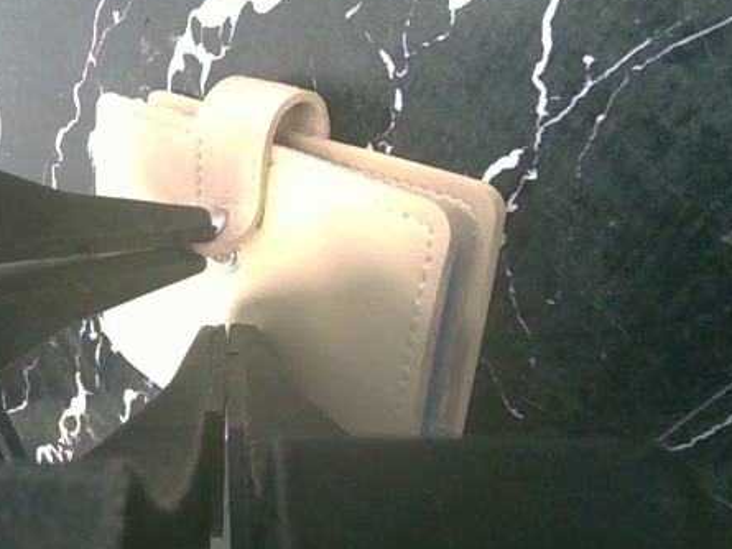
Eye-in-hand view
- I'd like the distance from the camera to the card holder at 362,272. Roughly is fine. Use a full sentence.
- Looking through the camera, the card holder at 362,272 is about 12 cm away.
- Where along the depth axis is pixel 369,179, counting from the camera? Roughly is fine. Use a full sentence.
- Relative to the camera, pixel 369,179 sits at a depth of 12 cm.
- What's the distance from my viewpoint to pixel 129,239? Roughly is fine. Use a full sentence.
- Relative to the camera, pixel 129,239 sits at a depth of 12 cm.
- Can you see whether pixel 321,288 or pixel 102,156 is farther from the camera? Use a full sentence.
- From the camera's viewpoint, the farther of pixel 321,288 and pixel 102,156 is pixel 102,156.
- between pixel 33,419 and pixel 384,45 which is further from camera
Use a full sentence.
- Depth comparison of pixel 33,419 and pixel 384,45: the farther is pixel 33,419.
